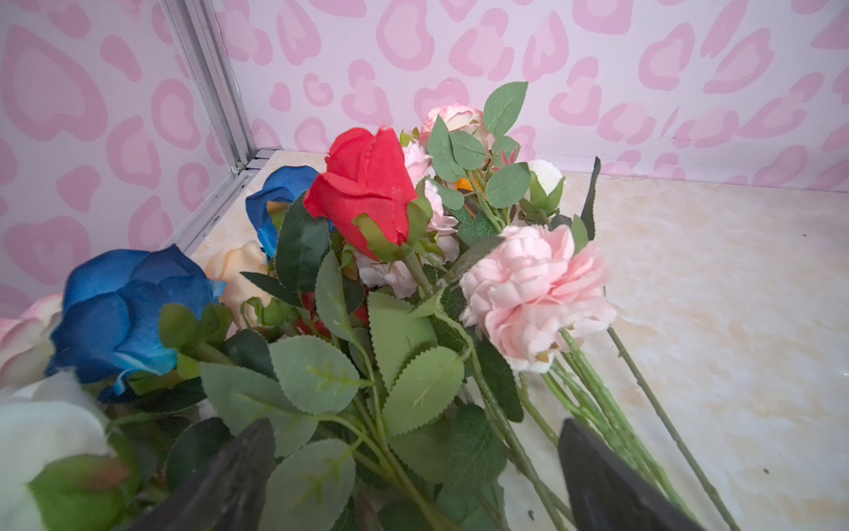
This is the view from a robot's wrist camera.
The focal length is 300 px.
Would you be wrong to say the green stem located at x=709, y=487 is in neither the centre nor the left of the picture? No.
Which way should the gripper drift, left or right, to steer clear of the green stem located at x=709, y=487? Left.
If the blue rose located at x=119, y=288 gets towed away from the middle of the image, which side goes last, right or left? Right.
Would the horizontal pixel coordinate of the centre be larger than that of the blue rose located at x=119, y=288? Yes.
